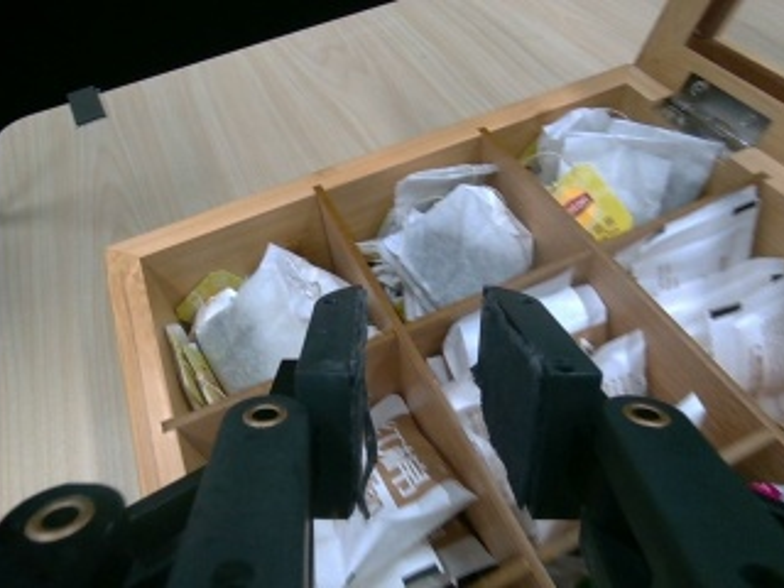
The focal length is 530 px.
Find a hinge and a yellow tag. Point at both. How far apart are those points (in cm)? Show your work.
Hinge: at (723, 109), depth ~ 20.0 cm
Yellow tag: at (594, 197), depth ~ 19.8 cm
Offset in the image plane ~ 6.1 cm
Depth offset = 20.0 - 19.8 = 0.2 cm
Total distance = sqrt(offset in the image plane**2 + depth offset**2) = sqrt(6.1**2 + 0.2**2) = 6.1 cm
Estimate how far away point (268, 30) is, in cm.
87.8
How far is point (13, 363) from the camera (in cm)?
25.3
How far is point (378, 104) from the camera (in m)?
0.355
